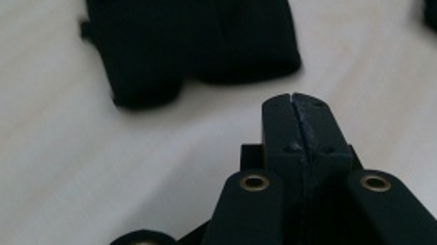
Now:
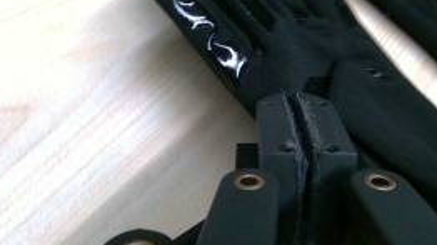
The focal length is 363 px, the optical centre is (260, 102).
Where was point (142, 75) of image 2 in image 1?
hidden
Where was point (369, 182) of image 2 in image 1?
on the gripper
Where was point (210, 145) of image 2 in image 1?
hidden
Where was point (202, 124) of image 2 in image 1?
hidden
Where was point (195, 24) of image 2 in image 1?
hidden
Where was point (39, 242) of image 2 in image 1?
out of view
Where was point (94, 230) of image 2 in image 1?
out of view
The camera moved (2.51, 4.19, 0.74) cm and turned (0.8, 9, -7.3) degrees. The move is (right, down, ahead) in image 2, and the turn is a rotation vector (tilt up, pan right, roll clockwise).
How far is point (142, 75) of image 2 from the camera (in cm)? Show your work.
Match in image 1: hidden, so can't triangulate
Depth by eye ≈ 14.0 cm
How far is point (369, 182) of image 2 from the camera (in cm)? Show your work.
Match in image 1: it moves with the camera, so can't triangulate
Depth by eye ≈ 7.2 cm
